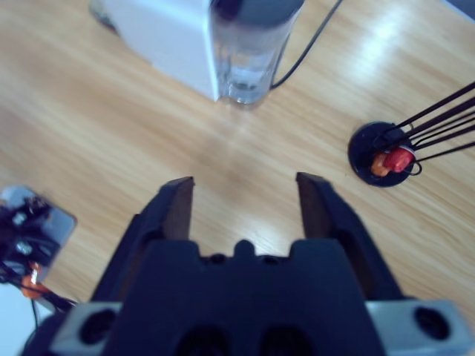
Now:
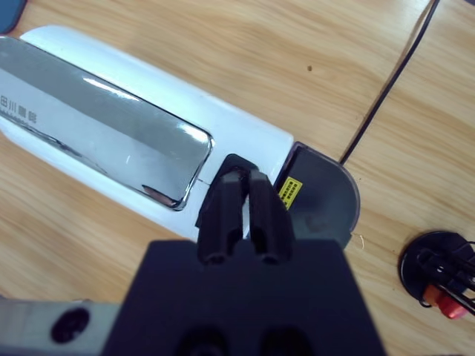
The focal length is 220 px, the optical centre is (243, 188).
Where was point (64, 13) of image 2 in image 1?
out of view
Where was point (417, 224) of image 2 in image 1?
[361, 117]
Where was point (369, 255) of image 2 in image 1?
[323, 143]
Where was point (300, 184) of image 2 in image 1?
out of view
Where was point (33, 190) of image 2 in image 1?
out of view
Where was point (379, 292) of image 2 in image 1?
[334, 178]
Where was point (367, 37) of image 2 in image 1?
out of view
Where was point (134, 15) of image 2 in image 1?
out of view
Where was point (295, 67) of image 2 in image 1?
out of view
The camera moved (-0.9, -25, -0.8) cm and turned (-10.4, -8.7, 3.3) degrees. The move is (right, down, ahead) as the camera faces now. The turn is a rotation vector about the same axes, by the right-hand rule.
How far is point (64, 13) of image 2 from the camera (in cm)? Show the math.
In image 1: out of view, so can't triangulate
Depth by eye: about 35.4 cm
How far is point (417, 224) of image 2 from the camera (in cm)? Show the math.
In image 1: (361, 117)
Lens distortion: small
Corrected for the turn = (361, 117) rotated by (10.4, 8.7, -3.3) degrees = (415, 49)
Parallax in y = 49 - 224 = -175 px
Pixels from centre = 49 - 188 = -139 px
Depth = (focal length * move down - pixels from centre * move ahead) / parallax = (220 * (-25) - (-139) * (-0.8)) / (-175) = (-5500 - 111.2) / (-175) = -5611.2 / (-175) = 32.1 cm
